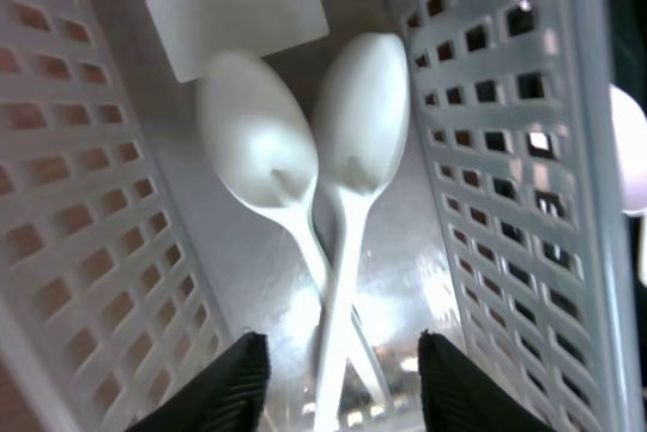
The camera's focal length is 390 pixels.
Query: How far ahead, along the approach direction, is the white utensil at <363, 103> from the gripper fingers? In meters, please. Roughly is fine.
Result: 0.07 m
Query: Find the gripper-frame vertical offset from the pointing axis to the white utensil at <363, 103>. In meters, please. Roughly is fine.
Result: 0.05 m up
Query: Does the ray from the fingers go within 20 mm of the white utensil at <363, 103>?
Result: No
